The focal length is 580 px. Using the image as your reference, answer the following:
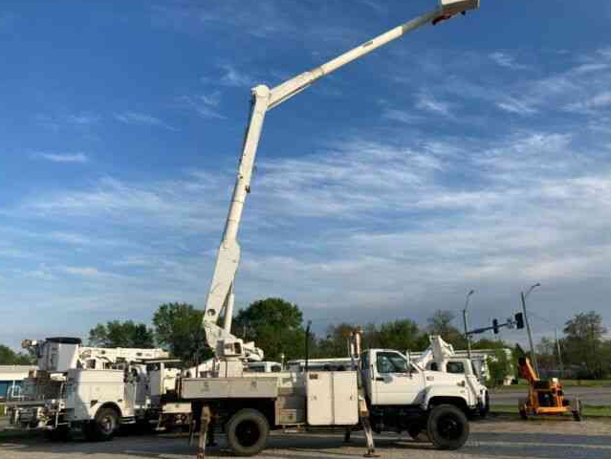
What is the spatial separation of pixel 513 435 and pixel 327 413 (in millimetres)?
6655

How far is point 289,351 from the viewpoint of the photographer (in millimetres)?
74908

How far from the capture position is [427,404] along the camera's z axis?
14.8m

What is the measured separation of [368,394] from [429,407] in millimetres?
1587

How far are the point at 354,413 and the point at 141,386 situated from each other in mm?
9047

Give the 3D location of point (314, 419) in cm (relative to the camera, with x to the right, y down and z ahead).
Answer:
(21, 455, 1401)

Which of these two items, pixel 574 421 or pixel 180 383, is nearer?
pixel 180 383

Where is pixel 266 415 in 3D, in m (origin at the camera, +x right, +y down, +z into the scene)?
(-0.97, 4.59, 14.44)

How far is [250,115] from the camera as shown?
55.2 ft

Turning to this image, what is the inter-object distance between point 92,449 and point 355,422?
745 cm

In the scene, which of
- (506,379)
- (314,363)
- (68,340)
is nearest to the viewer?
(68,340)

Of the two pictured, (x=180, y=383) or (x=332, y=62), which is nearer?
(x=180, y=383)

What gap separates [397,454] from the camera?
44.9 ft

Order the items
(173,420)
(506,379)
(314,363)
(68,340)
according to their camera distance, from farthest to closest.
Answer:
1. (506,379)
2. (314,363)
3. (68,340)
4. (173,420)

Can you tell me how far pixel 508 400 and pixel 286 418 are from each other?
1124 inches

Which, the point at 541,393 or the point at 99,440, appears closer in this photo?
the point at 99,440

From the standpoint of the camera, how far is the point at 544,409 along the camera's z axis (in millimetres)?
21967

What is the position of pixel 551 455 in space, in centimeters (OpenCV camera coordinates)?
(552, 508, 1313)

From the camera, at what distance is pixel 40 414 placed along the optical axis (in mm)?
17907

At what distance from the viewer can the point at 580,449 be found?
14.0 m

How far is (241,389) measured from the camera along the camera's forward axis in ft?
45.8

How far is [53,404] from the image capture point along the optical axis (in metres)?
18.1

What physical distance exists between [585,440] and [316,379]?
7.65m
